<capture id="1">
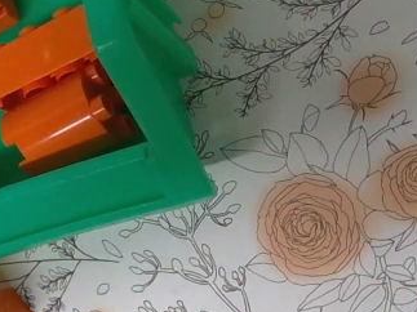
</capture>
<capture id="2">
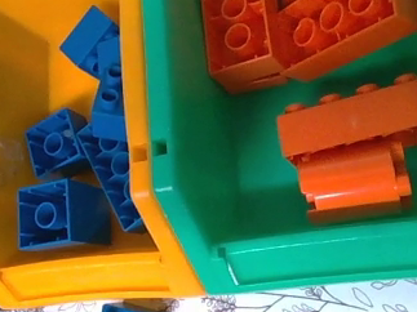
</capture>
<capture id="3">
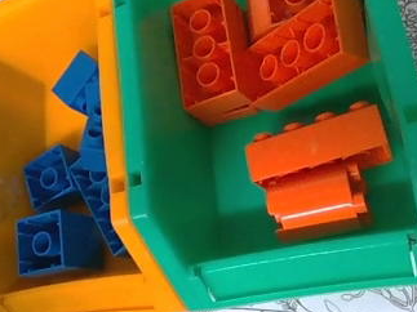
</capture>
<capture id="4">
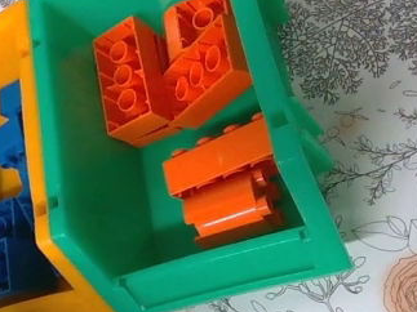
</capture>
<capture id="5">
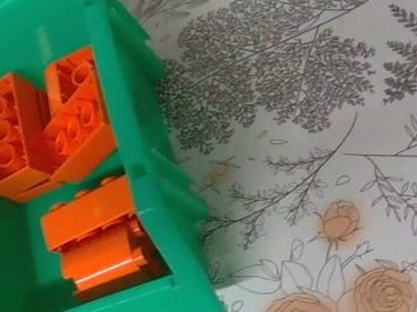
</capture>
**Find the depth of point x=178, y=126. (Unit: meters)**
I'd estimate 0.287m.

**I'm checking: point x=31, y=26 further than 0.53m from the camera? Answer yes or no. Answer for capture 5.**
no

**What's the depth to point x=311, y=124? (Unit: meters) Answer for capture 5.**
0.261m.

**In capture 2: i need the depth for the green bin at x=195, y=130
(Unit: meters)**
The depth is 0.212m.

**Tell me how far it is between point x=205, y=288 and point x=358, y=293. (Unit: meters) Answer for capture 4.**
Around 0.073m, point to point.

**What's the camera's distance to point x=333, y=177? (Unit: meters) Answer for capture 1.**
The camera is 0.185m from point x=333, y=177.

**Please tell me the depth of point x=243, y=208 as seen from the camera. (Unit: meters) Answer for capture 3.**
Maybe 0.271m.

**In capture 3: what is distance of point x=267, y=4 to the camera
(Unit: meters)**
I'd say 0.268m.

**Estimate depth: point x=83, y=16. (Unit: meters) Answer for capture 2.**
The depth is 0.281m.

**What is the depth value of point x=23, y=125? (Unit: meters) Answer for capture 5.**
Close to 0.275m.

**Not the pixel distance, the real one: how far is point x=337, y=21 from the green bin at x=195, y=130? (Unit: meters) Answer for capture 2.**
Roughly 0.083m in a straight line.

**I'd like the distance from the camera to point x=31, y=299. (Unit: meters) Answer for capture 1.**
0.218m from the camera.

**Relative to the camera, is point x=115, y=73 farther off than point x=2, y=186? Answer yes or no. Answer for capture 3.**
no

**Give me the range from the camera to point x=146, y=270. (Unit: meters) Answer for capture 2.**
The camera is 0.226m from point x=146, y=270.

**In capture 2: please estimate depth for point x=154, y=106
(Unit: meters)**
0.197m from the camera.

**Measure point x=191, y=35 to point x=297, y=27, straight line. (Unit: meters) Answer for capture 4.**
Looks like 0.060m.

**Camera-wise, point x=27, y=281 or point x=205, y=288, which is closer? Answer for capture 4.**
Point x=205, y=288 is in front.

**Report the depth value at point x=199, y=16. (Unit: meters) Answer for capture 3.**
Close to 0.272m.

